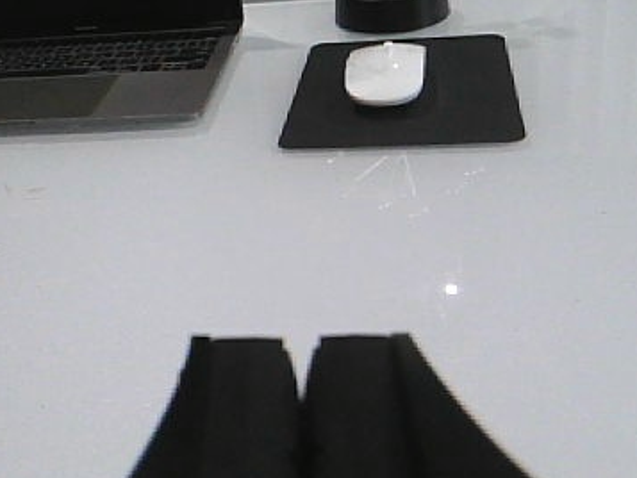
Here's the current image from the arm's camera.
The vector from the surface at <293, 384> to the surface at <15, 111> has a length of 61 cm.
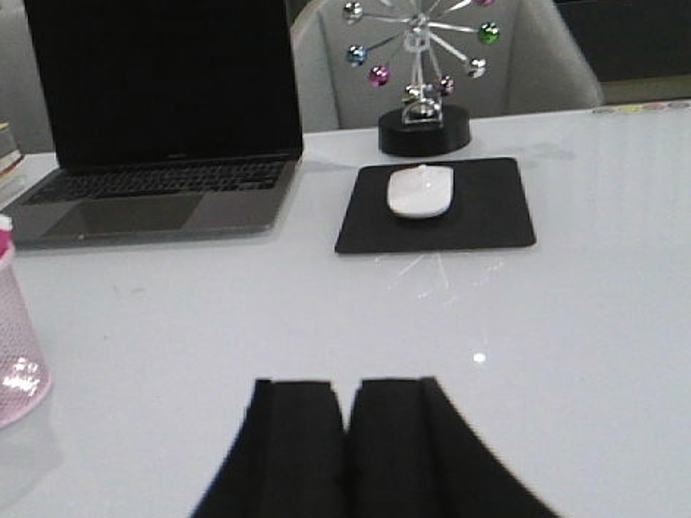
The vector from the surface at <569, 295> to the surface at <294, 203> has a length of 30 cm.
